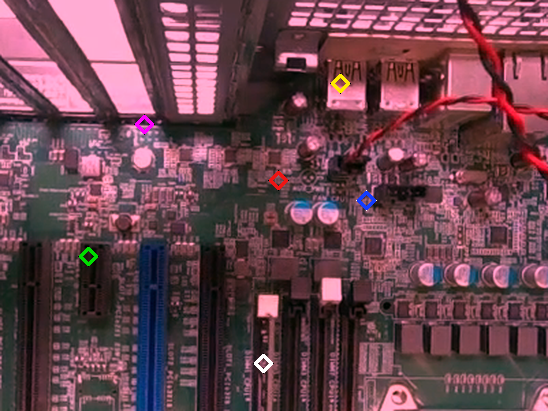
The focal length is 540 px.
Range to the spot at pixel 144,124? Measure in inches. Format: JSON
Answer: {"estimate_in": 7.5}
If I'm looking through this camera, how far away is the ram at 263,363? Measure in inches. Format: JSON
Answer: {"estimate_in": 7.4}
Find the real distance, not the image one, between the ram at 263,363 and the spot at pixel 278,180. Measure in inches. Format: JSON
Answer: {"estimate_in": 2.6}
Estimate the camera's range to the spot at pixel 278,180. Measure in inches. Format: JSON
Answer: {"estimate_in": 7.7}
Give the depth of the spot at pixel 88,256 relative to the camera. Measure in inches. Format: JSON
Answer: {"estimate_in": 6.9}
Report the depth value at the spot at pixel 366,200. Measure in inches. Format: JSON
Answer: {"estimate_in": 7.8}
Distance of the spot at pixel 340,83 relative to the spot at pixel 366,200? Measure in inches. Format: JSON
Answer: {"estimate_in": 1.7}
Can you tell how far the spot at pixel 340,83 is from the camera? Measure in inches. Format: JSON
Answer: {"estimate_in": 7.2}
